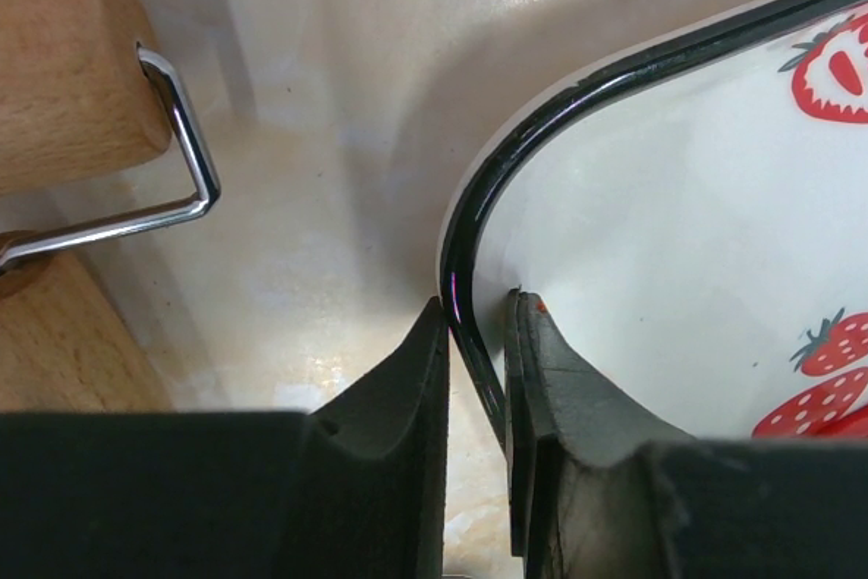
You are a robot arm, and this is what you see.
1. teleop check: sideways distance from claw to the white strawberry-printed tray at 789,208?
right 3.1 in
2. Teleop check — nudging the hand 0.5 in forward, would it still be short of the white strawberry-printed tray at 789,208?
yes
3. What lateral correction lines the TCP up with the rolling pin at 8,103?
left 2.1 in
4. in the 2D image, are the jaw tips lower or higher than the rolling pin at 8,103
lower
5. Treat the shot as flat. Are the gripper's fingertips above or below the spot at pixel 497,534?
above
